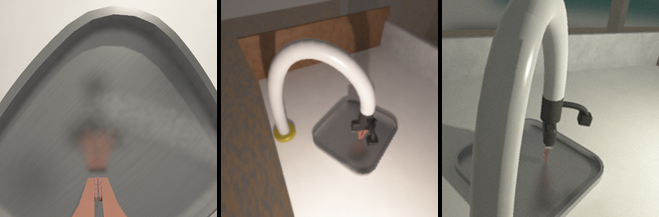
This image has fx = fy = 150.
larger camera distance point (x=180, y=51) or point (x=79, y=150): point (x=79, y=150)
lens-to-tray near (x=110, y=127) distance: 12.4 cm
point (x=191, y=9) z-depth: 11.7 cm
estimated depth of point (x=33, y=121): 11.8 cm
farther target (point (x=51, y=100), point (x=183, y=175)): point (x=183, y=175)
point (x=110, y=98) depth estimate: 12.1 cm
